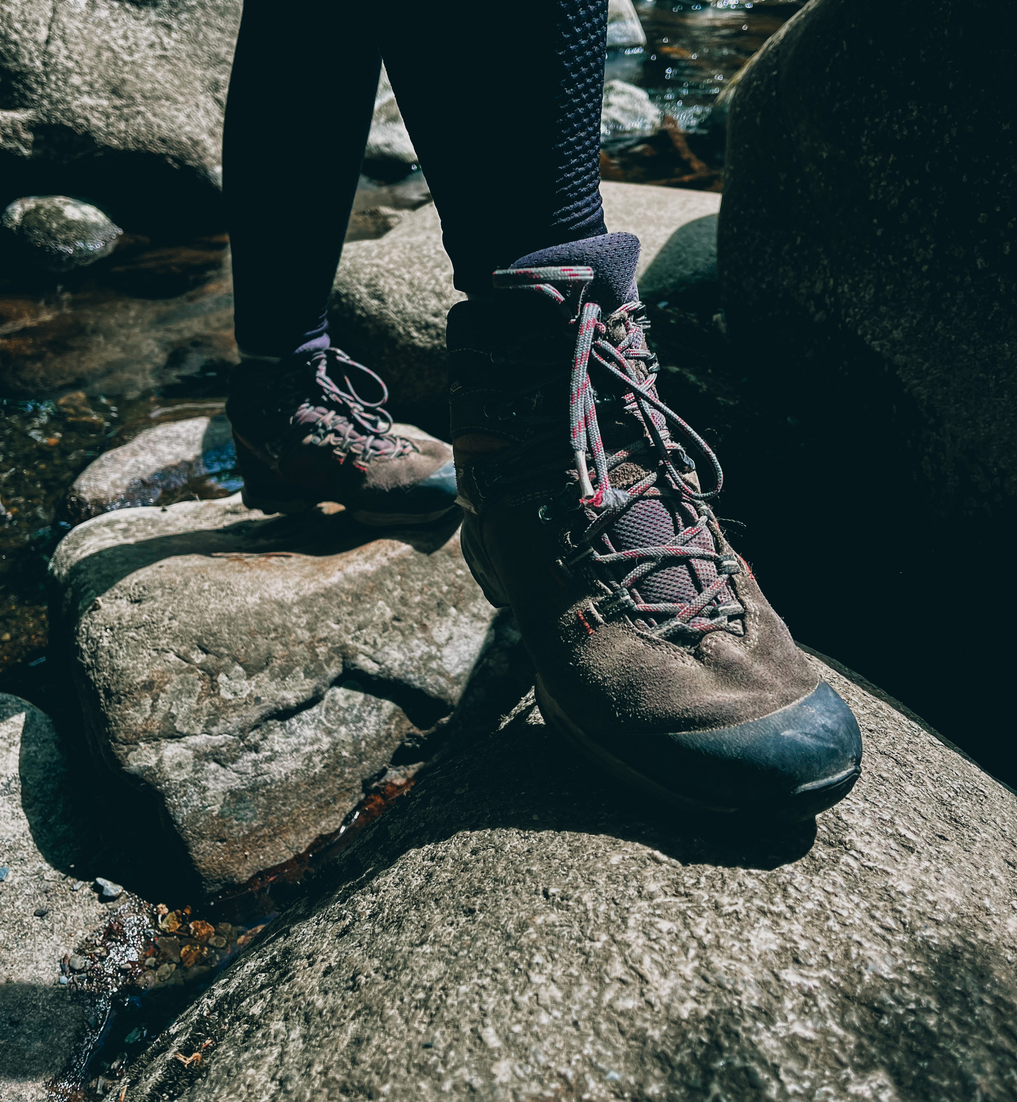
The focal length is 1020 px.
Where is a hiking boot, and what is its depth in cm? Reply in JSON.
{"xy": [625, 551], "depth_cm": 40.3}
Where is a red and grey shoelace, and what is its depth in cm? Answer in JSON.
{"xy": [650, 485], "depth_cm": 41.3}
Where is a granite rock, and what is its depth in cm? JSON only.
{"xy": [259, 663], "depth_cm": 54.0}
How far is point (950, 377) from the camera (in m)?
0.516
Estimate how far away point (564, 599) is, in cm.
40.9
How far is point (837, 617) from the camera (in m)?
0.587
